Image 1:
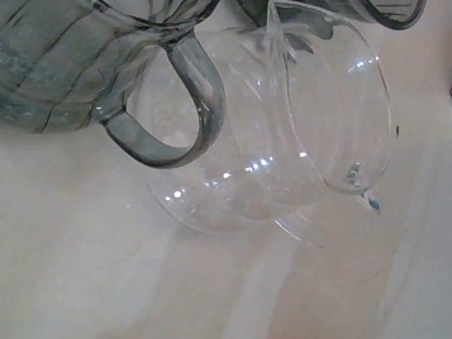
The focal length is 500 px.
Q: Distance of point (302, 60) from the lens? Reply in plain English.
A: 21 cm from the camera.
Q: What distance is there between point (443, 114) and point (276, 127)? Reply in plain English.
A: Around 36 cm, point to point.
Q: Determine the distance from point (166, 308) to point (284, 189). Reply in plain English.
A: Around 9 cm, point to point.
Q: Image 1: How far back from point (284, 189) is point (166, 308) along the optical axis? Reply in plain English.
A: My estimate is 4 cm.
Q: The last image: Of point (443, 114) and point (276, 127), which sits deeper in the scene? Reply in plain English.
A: Point (443, 114).
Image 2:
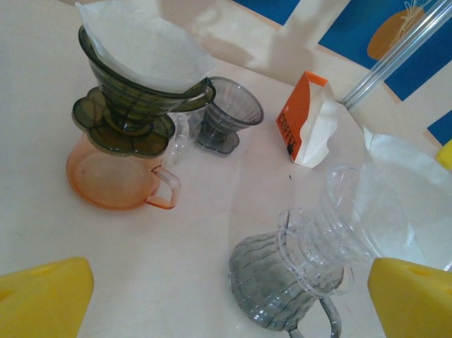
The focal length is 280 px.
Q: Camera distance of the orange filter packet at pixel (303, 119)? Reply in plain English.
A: About 52 cm from the camera.
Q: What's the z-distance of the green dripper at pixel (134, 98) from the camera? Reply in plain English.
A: I'd estimate 21 cm.
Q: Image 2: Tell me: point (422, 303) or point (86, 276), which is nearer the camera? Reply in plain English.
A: Point (422, 303) is closer.
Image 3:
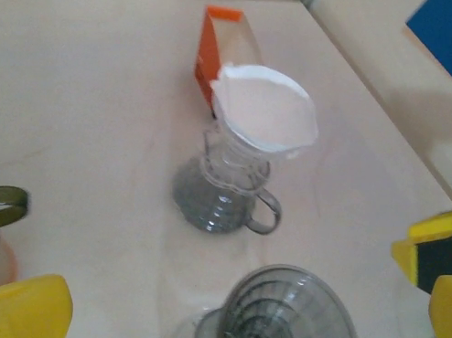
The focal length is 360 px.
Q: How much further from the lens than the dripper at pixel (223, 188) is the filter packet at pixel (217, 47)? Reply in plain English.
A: Depth difference is 9 cm.
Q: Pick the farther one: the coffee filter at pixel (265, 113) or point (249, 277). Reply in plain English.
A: The coffee filter at pixel (265, 113) is deeper.
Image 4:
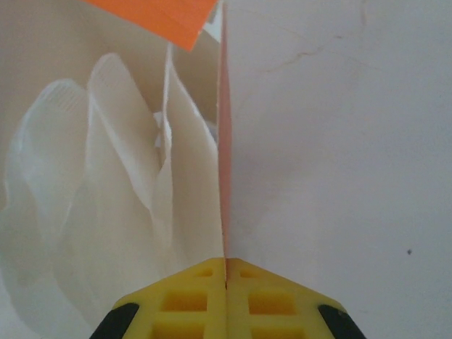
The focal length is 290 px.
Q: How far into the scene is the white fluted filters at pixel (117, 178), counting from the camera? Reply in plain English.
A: Depth: 20 cm.
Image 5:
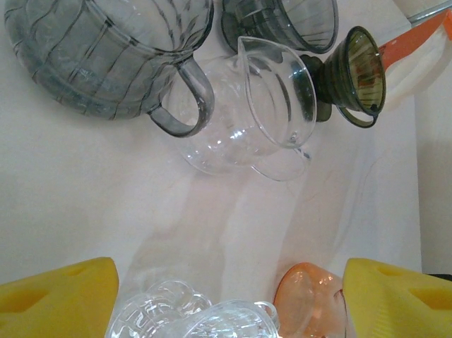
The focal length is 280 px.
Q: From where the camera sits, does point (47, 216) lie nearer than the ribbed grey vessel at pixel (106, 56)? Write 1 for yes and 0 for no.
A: 0
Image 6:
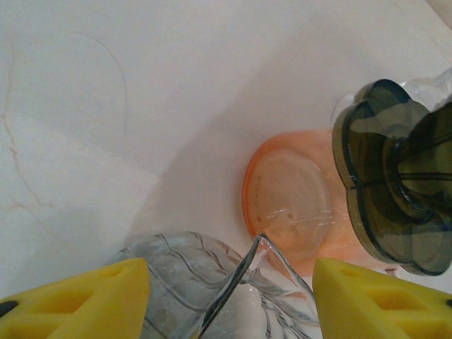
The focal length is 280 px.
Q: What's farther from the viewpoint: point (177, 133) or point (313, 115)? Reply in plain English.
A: Point (313, 115) is the more distant one.
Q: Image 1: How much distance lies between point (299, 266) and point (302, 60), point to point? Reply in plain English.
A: The distance is about 16 cm.
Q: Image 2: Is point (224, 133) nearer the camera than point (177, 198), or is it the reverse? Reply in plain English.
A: I'd say point (177, 198).
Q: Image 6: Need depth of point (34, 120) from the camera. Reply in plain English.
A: About 14 cm.
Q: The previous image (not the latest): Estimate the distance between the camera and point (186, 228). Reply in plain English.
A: It's roughly 25 cm from the lens.
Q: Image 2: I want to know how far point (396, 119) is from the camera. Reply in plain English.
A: The depth is 83 cm.
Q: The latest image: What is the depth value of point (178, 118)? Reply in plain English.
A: I'd say 18 cm.
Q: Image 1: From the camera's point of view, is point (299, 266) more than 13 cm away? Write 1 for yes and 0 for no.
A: 1
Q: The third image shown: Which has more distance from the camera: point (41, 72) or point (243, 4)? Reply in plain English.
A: Probably point (243, 4).
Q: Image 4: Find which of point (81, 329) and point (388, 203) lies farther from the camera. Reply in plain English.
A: Looks like point (388, 203).
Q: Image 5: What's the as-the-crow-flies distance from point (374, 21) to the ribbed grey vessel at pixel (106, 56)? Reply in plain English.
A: About 61 cm apart.
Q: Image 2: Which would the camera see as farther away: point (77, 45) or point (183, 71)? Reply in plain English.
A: Point (77, 45) is the more distant one.
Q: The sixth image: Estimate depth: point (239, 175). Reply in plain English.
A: That's 20 cm.
